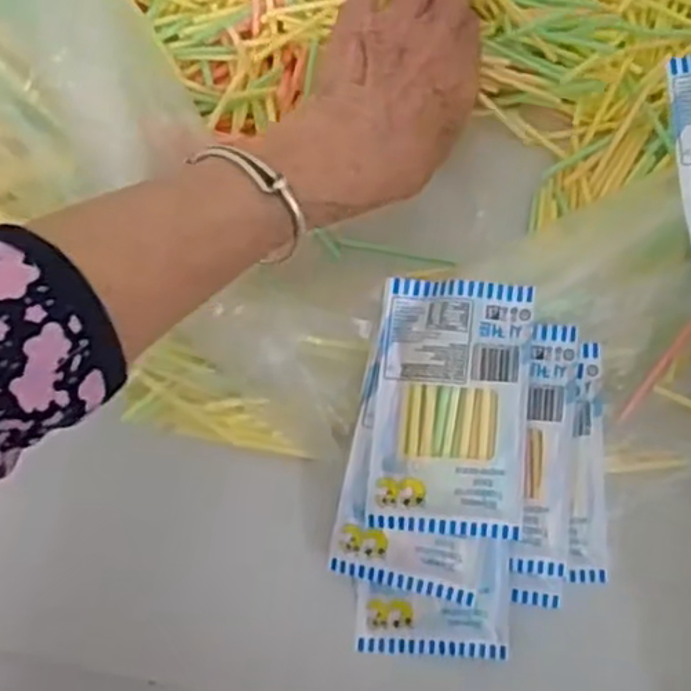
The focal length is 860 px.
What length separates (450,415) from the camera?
0.361 metres

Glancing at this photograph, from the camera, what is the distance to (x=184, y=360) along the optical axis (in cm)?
40.4

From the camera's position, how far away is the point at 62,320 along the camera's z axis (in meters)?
0.304

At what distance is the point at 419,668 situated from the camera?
364mm

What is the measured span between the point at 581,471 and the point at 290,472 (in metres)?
0.130

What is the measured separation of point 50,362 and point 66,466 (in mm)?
114

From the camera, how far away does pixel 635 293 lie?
0.378 m

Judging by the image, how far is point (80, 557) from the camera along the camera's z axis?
0.400 meters

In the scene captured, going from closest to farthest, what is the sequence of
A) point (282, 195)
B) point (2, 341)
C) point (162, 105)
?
point (2, 341)
point (282, 195)
point (162, 105)

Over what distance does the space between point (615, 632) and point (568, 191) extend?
0.212 meters

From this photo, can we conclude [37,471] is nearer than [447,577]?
No

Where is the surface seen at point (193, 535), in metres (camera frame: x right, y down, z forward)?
(-0.062, 0.082, 0.403)

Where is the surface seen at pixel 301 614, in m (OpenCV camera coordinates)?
(-0.015, 0.114, 0.385)

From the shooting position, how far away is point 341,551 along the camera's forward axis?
0.374 m

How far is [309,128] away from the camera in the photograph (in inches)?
14.29

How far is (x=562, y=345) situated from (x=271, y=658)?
18.0cm

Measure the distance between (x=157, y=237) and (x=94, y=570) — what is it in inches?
6.11

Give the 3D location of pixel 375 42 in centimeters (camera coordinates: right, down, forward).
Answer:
(1.5, -13.8, 38.8)

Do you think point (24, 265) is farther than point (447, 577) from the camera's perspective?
No

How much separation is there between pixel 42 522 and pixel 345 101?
220 millimetres

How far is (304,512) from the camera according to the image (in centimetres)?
39.8

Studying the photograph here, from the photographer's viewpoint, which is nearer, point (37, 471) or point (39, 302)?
point (39, 302)

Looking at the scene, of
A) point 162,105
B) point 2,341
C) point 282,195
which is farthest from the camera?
point 162,105
